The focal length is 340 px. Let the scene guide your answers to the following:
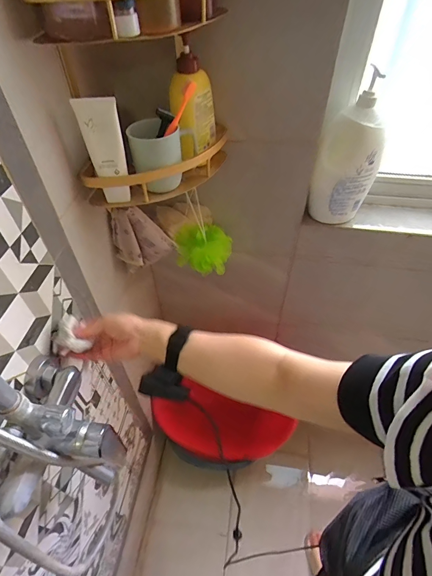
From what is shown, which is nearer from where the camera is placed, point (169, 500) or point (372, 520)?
point (372, 520)

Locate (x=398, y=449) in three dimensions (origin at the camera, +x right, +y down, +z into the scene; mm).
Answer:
(132, 117, 244)

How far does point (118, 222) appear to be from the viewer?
0.674 metres

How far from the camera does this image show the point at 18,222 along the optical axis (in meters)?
0.425

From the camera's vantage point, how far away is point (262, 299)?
1.079 m

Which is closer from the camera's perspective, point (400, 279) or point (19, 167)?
point (19, 167)

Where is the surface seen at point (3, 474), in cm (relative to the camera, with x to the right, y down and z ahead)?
(-25.5, 22.4, 40.6)

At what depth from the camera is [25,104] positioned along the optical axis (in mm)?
418

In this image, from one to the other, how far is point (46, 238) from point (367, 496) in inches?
23.81

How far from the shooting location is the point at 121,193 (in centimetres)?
56.5

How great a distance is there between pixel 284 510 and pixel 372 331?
74.9cm

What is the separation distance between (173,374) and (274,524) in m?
1.067

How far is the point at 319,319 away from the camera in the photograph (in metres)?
1.119

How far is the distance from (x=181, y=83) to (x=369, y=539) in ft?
2.339

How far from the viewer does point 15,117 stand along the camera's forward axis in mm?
402

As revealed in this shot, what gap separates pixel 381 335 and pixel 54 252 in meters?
1.021

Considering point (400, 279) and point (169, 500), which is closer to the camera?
point (400, 279)

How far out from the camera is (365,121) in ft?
2.155

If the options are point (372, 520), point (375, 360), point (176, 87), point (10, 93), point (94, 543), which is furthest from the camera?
point (94, 543)

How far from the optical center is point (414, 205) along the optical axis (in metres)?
0.835

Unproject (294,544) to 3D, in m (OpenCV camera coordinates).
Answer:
(0.267, 0.874, 1.150)

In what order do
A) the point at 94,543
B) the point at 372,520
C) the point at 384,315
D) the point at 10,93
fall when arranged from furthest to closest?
the point at 384,315, the point at 94,543, the point at 372,520, the point at 10,93

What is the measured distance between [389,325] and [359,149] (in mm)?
628
